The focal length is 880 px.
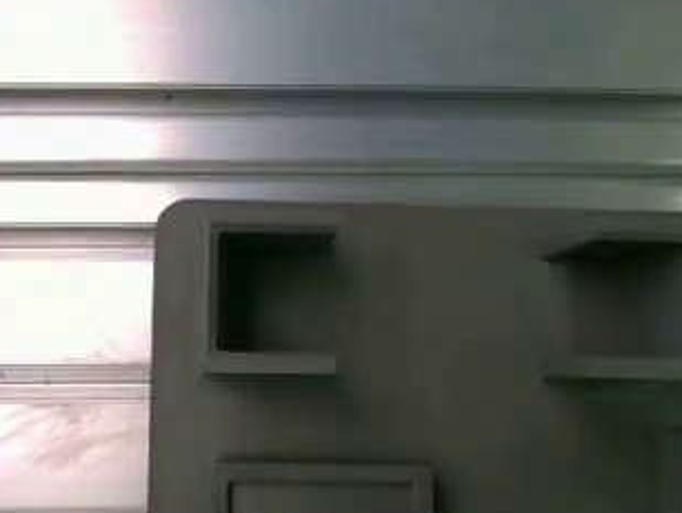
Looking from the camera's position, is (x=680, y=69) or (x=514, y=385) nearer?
(x=514, y=385)

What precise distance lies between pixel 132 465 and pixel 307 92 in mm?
117

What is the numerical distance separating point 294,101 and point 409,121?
3.4cm

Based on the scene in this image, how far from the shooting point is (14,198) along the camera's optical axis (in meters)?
0.246

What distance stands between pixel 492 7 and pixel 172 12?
9.3 centimetres

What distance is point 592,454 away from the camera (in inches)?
9.66

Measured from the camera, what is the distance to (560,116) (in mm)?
263

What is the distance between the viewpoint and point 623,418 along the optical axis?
0.811ft

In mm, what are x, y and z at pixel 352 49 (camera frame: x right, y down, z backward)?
(3, -59, -259)

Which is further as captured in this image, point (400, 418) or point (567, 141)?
point (567, 141)

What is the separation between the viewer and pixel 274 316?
0.243 metres

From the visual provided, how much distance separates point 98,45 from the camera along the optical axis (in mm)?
252

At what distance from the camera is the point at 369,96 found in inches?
10.18

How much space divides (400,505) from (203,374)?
0.209 ft

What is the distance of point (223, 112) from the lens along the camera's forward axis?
255 millimetres

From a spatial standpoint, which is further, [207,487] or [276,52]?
[276,52]

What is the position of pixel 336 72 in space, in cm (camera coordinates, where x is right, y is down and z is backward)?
(-0.2, -5.3, -25.8)

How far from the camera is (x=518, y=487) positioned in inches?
9.55

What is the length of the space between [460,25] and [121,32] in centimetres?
9.8

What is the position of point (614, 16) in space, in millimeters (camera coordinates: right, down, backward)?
(80, -70, -267)
